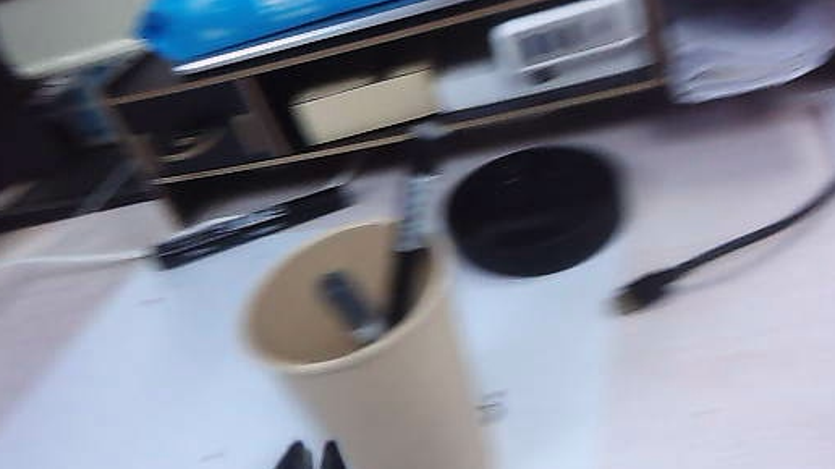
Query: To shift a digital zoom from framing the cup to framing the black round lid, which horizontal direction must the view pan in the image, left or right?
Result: right
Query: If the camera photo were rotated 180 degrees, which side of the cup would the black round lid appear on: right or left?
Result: left
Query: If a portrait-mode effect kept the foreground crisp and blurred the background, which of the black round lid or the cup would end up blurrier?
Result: the black round lid
